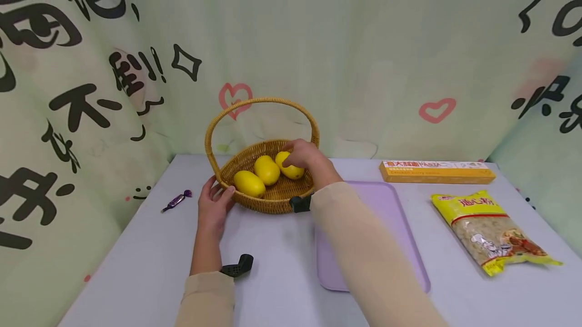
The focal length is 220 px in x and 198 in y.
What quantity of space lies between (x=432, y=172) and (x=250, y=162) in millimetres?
512

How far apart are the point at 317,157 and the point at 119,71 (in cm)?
50.5

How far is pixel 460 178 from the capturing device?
0.604m

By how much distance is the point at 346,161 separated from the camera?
686mm

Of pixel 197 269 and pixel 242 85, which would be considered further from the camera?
pixel 242 85

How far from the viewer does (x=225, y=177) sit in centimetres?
60.0

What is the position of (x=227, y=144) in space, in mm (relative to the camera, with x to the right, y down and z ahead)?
(-173, -65, 693)

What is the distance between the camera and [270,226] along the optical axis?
20.70 inches

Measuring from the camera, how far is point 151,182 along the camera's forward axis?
0.629 meters

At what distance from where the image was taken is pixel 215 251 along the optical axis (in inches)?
17.30

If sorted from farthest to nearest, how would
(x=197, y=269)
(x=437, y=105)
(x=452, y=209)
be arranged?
(x=437, y=105), (x=452, y=209), (x=197, y=269)

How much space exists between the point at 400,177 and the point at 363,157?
0.130m

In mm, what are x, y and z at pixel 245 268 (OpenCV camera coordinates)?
(-72, 223, 424)

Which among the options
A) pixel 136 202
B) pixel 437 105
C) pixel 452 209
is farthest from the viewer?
pixel 136 202

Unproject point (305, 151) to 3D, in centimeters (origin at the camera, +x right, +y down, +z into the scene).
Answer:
(4.4, -2.5, 44.3)

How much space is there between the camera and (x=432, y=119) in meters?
0.595

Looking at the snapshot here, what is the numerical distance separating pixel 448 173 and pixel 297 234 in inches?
17.97

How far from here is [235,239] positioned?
1.650ft

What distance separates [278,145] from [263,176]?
142 mm

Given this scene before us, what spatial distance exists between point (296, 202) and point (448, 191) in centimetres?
45.7

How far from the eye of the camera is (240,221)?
0.540 metres

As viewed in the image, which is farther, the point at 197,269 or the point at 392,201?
the point at 392,201

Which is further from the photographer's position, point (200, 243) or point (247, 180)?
point (247, 180)
